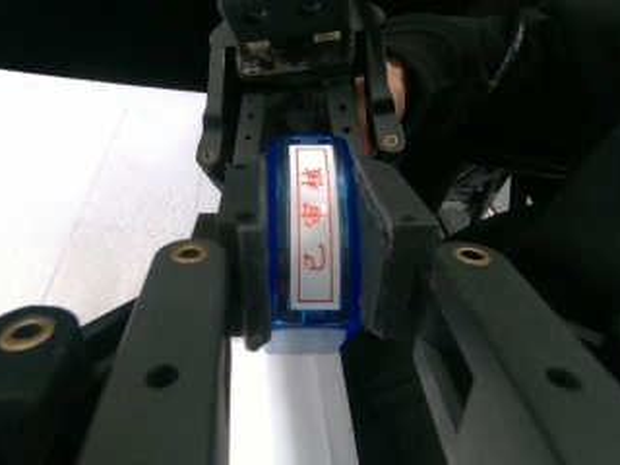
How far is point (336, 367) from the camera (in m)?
0.28

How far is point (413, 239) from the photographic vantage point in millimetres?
87

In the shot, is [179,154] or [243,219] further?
[179,154]

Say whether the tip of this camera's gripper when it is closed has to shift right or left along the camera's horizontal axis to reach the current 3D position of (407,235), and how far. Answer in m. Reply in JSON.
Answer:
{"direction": "right", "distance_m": 0.023}

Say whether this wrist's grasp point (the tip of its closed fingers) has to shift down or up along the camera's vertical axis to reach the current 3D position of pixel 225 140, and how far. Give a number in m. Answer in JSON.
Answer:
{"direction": "up", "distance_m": 0.033}

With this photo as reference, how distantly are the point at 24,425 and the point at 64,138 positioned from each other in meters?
0.42

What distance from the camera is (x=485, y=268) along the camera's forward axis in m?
0.08

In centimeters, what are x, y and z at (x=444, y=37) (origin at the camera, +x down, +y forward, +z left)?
(-14.2, 31.4, -9.8)

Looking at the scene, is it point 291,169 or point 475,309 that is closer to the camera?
point 475,309

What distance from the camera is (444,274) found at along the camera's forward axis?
0.254 ft

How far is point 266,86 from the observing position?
17.6cm

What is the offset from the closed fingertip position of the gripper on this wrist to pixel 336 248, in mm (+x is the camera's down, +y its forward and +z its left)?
(9, 0, -10)

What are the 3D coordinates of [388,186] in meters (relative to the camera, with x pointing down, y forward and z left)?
(-0.011, 0.104, -0.019)

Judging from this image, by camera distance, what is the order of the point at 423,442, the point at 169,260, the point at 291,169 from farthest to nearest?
the point at 423,442, the point at 291,169, the point at 169,260

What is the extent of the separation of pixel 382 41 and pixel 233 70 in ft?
0.21

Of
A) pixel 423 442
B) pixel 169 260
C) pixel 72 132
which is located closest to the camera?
pixel 169 260

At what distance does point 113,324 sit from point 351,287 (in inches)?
2.25

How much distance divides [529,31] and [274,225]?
350mm

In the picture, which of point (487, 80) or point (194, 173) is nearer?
point (487, 80)

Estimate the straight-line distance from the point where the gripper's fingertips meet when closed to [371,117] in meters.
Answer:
0.07

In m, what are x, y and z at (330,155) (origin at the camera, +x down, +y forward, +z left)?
(-0.021, 0.118, -0.005)

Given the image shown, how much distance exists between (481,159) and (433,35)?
125 mm

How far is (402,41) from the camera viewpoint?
0.985ft

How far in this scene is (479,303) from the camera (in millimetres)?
68

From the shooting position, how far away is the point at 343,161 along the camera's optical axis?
4.67 inches

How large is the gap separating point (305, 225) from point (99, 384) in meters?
0.06

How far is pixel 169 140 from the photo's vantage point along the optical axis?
424mm
